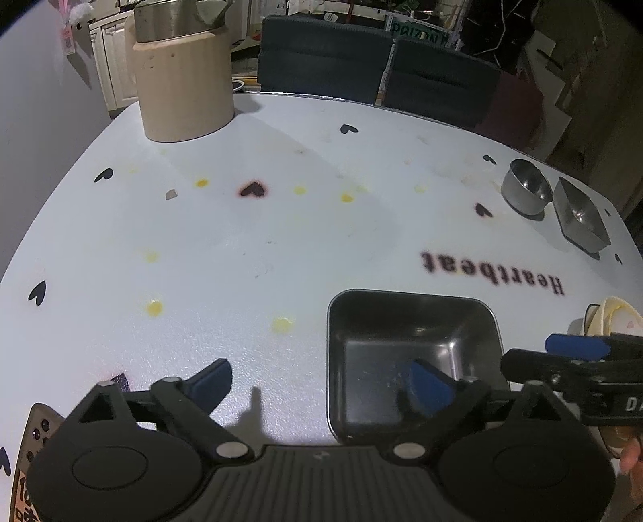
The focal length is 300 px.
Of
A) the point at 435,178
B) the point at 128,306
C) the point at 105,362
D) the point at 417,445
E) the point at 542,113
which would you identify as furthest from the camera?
the point at 542,113

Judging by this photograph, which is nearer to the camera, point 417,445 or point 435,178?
point 417,445

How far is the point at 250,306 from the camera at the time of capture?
237 mm

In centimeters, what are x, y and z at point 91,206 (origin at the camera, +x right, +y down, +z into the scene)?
(-27.2, -10.3, 26.7)

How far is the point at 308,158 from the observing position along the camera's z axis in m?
0.35

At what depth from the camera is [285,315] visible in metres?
0.24

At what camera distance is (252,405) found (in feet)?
0.65

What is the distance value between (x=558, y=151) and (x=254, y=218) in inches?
119.28

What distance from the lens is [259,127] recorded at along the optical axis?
1.226ft

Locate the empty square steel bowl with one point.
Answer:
(414, 353)

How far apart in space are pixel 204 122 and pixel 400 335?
359mm

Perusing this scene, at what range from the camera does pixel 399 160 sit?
373 mm

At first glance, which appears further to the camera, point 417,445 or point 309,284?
point 309,284

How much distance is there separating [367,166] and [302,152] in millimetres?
86

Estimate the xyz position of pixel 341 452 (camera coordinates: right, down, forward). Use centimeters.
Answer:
(0.5, 3.5, 6.0)

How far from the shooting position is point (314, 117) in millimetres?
406

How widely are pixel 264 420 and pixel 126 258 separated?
19.6cm

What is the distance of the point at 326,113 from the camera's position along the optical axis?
0.42m
